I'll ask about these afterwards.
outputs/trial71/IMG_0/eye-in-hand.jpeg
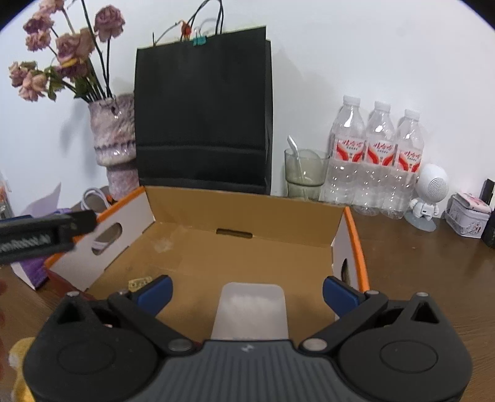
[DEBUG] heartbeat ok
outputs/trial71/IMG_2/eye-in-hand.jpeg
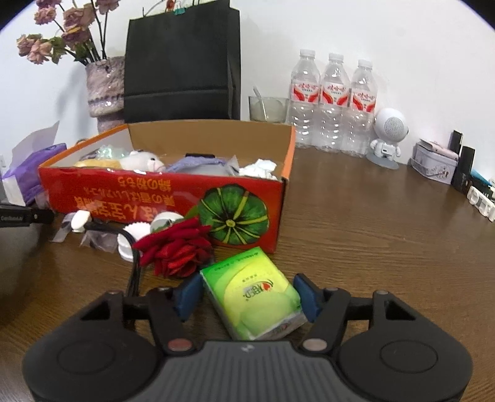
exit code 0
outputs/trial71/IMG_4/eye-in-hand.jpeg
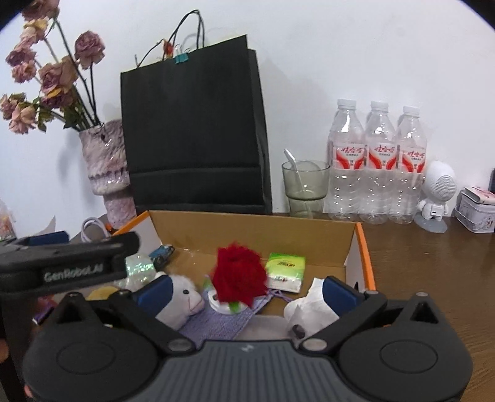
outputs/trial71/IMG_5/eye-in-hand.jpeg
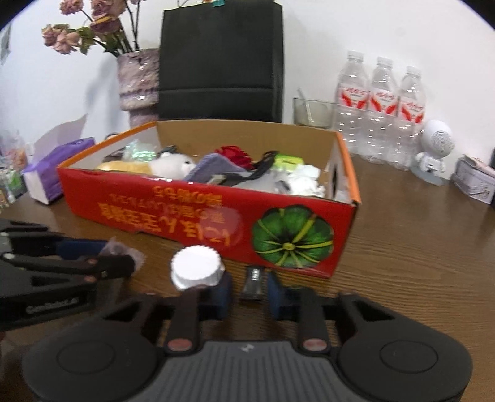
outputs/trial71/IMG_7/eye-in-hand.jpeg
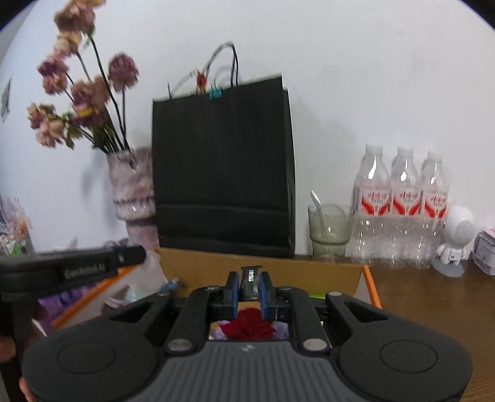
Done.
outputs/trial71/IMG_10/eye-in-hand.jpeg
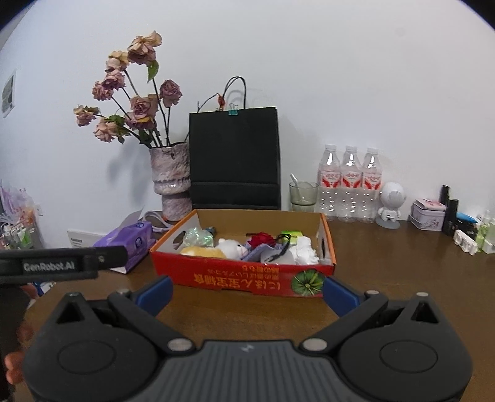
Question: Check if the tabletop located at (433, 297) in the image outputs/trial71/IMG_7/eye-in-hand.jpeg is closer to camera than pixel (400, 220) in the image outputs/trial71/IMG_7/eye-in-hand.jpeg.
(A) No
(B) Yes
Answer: (B) Yes

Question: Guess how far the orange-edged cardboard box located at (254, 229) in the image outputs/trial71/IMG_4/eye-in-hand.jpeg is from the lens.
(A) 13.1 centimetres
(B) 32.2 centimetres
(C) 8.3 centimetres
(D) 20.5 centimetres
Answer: (B) 32.2 centimetres

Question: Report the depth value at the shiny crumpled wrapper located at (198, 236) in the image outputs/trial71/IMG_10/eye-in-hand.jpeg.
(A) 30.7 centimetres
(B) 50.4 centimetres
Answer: (B) 50.4 centimetres

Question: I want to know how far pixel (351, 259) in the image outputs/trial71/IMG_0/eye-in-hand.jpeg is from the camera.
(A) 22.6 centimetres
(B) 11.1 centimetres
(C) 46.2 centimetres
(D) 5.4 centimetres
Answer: (A) 22.6 centimetres

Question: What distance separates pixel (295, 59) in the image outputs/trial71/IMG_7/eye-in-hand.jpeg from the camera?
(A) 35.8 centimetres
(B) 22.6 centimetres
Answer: (A) 35.8 centimetres

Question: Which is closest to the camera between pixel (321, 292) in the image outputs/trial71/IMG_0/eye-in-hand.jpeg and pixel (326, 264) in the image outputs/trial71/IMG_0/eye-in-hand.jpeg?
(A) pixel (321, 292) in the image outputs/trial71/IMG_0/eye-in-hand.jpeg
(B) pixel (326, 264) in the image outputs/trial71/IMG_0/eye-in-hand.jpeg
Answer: (A) pixel (321, 292) in the image outputs/trial71/IMG_0/eye-in-hand.jpeg

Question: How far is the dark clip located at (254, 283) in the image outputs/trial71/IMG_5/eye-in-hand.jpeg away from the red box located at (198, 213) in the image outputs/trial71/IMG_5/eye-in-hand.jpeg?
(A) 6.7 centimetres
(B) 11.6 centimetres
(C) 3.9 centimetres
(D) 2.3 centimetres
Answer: (A) 6.7 centimetres

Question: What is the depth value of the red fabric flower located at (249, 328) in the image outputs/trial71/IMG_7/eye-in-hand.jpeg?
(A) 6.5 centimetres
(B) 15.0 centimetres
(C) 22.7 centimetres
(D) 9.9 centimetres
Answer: (C) 22.7 centimetres

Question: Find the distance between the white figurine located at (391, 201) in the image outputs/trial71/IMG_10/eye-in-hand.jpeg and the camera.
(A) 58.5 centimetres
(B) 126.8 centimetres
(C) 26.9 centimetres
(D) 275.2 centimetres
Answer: (A) 58.5 centimetres

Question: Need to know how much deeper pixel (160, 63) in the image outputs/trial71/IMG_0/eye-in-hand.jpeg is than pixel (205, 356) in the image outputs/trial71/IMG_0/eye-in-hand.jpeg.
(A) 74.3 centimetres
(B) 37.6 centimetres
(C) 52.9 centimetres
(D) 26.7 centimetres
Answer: (D) 26.7 centimetres

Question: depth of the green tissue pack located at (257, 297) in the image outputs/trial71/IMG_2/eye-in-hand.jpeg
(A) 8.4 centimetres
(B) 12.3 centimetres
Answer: (B) 12.3 centimetres

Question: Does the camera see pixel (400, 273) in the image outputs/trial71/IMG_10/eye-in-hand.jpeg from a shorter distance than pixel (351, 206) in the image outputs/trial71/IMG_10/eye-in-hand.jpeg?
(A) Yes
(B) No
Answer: (A) Yes

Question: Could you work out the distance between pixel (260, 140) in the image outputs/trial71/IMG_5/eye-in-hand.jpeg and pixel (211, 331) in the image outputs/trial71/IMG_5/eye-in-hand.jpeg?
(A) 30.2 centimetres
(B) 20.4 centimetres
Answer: (A) 30.2 centimetres

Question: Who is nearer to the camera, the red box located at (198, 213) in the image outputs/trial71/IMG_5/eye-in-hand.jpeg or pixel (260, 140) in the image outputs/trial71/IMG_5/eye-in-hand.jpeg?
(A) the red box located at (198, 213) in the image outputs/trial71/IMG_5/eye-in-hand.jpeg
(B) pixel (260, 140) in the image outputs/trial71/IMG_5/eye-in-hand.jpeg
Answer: (A) the red box located at (198, 213) in the image outputs/trial71/IMG_5/eye-in-hand.jpeg

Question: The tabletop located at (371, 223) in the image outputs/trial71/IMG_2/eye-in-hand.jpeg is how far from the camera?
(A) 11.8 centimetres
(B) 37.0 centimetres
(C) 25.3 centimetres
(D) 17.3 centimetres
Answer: (C) 25.3 centimetres

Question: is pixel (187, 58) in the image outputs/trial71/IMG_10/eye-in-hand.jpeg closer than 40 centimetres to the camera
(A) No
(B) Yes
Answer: (A) No

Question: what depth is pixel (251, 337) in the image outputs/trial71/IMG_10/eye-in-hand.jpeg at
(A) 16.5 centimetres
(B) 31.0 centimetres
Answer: (B) 31.0 centimetres

